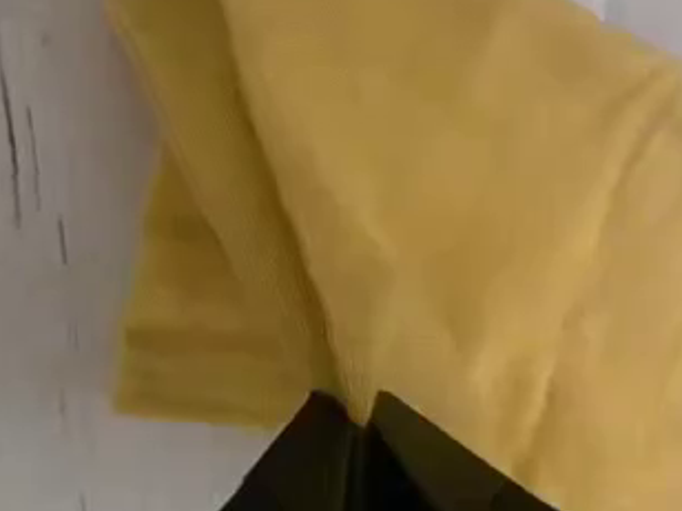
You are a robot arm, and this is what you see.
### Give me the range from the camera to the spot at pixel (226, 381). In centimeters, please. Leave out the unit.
14.4

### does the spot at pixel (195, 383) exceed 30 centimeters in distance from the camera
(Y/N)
N

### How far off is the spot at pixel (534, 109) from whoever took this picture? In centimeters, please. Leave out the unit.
17.5

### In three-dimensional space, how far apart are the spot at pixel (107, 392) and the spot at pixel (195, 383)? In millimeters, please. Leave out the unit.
18

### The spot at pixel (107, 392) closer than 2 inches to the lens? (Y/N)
N

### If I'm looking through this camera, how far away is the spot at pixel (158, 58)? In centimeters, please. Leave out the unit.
13.2

